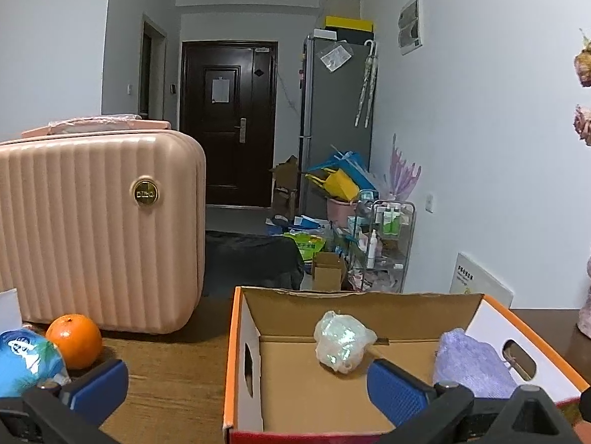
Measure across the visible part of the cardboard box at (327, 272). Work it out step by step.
True size ≈ 19.7 cm
Edge pixels: (311, 272), (346, 272)
Size in the image = 346 − 311 = 35 px
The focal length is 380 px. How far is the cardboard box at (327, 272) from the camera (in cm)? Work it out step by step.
Depth = focal length × true size / size in the image = 380 × 19.7 / 35 = 213.9 cm
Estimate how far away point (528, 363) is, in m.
0.317
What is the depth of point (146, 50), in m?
3.227
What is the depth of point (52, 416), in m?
0.075
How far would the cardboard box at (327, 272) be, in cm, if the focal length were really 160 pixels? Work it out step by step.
Depth = focal length × true size / size in the image = 160 × 19.7 / 35 = 90.1 cm
